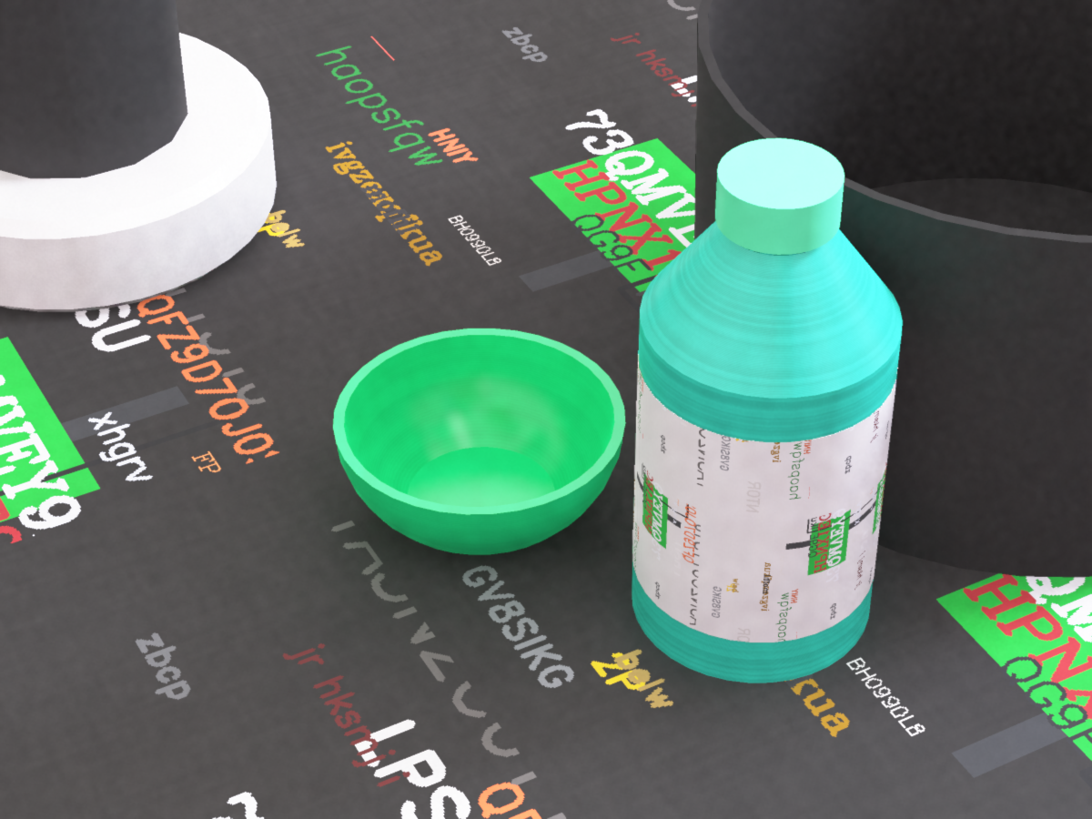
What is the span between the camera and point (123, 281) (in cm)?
75.5

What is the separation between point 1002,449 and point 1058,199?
0.188m

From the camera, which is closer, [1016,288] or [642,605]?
[1016,288]

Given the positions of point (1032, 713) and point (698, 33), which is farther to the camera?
point (698, 33)

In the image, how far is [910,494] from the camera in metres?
0.660

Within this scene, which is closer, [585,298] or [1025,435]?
[1025,435]

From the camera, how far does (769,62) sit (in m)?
0.746

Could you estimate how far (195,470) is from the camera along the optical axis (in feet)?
2.307

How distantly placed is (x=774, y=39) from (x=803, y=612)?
0.205 m

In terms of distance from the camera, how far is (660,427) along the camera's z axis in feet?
1.971

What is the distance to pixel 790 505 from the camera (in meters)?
0.597

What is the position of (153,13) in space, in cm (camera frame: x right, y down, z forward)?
(-12.1, -12.2, 74.3)

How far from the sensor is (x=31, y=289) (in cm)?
75.2

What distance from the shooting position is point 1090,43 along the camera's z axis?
2.541ft

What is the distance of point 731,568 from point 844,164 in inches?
8.90

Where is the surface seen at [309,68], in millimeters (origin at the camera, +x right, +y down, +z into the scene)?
(-85, -123, 875)

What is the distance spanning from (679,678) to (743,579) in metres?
0.040

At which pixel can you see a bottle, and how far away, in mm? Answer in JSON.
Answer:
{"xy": [763, 427], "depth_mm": 581}
